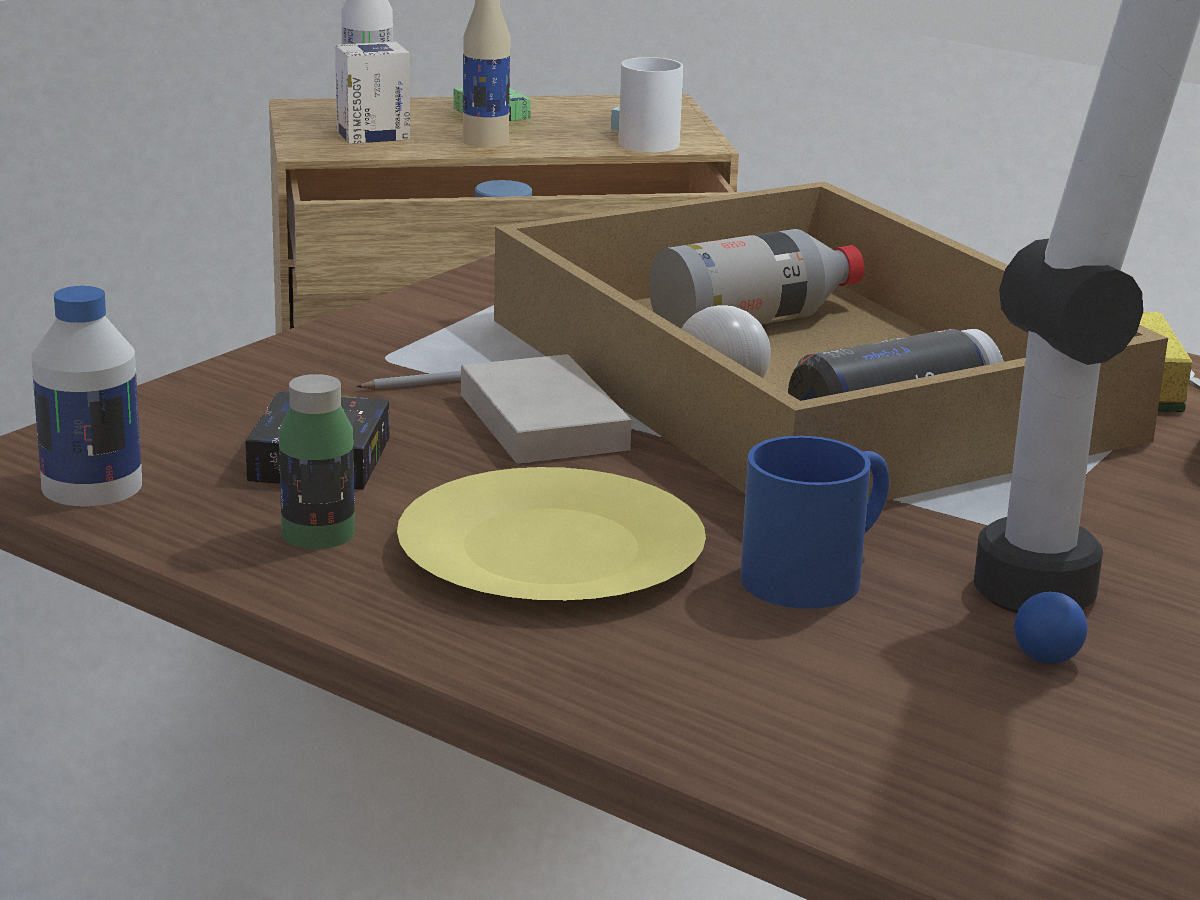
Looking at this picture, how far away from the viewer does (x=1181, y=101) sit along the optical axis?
5.87m

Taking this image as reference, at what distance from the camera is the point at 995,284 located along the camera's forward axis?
62.30 inches

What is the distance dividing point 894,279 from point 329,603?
0.64 meters

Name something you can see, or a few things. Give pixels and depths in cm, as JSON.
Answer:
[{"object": "ball", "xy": [1050, 627], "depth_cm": 116.5}]

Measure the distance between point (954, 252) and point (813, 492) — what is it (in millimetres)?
466

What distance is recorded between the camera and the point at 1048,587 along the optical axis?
1.23 m

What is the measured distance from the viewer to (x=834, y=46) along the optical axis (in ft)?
20.82

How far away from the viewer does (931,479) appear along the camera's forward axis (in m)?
1.39

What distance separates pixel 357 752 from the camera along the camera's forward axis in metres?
2.68

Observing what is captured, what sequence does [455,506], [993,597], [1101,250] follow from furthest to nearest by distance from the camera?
[455,506] > [993,597] > [1101,250]

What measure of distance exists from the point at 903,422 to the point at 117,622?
183.5 centimetres

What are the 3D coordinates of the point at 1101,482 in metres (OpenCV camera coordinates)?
(0.326, 0.021, 1.415)

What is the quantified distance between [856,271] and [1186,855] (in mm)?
740

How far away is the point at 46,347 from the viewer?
1.31 metres

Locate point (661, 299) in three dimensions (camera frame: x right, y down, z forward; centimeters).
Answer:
(4.6, -11.3, 163.3)

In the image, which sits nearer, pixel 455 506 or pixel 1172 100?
pixel 1172 100

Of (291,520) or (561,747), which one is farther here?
(291,520)

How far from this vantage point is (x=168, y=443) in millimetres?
1426
